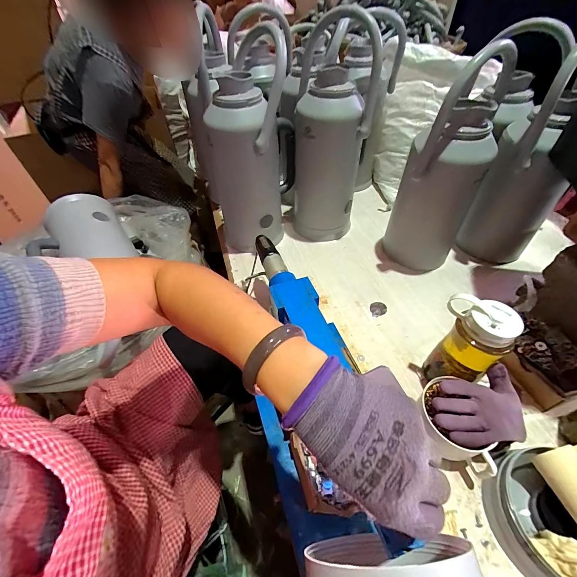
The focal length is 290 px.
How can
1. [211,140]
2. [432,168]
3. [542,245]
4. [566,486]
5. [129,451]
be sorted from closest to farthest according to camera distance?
[566,486], [129,451], [432,168], [211,140], [542,245]

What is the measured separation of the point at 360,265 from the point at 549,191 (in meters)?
0.404

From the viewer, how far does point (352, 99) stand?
0.575 metres

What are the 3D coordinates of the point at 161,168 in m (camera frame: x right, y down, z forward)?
(-0.572, -0.541, 1.284)

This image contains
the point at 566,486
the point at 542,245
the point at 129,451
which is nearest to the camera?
the point at 566,486

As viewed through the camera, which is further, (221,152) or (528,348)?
(221,152)

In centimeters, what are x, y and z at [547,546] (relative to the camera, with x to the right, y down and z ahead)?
(31.8, 31.7, 35.1)

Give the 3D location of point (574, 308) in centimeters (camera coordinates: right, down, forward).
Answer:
(50.1, 3.4, 50.0)

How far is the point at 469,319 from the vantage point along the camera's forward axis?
422mm

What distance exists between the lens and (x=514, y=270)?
713 millimetres

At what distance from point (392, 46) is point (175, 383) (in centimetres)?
103.3

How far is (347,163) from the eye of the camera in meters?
0.672

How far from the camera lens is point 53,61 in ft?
3.022

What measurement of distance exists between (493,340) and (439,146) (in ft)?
1.196

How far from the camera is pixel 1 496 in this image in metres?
0.204

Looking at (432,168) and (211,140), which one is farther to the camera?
(211,140)

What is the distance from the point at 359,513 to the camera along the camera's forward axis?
38.2cm

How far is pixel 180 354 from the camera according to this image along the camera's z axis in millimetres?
544

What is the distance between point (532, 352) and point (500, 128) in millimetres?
456

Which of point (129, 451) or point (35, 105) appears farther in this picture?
point (35, 105)

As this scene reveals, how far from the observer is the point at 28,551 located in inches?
8.42

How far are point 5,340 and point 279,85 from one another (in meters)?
0.536

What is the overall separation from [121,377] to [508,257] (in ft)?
3.003
